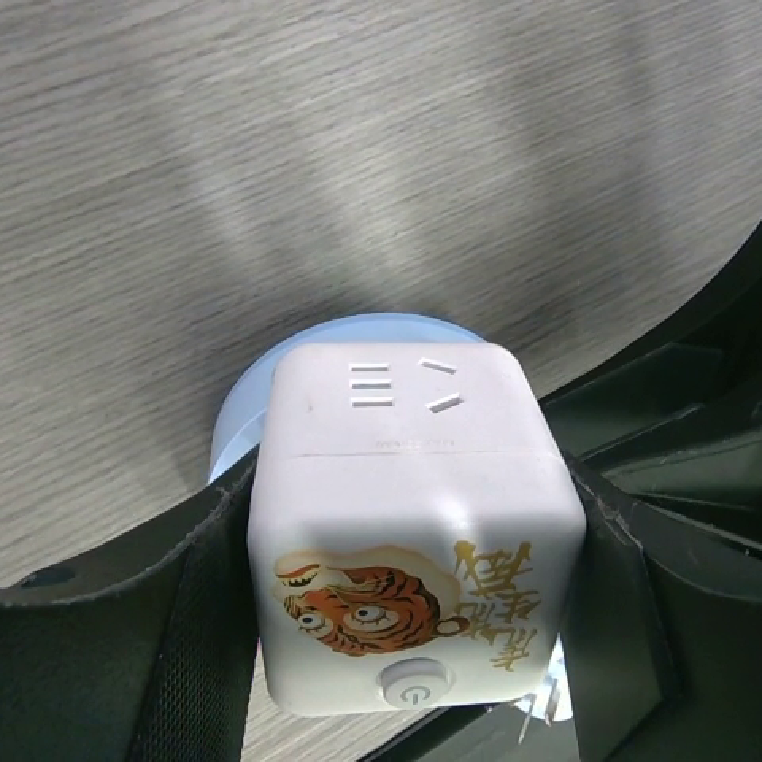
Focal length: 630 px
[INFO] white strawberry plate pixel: Not in this picture.
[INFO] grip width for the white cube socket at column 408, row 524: 54 millimeters.
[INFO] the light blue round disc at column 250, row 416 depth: 168 millimeters.
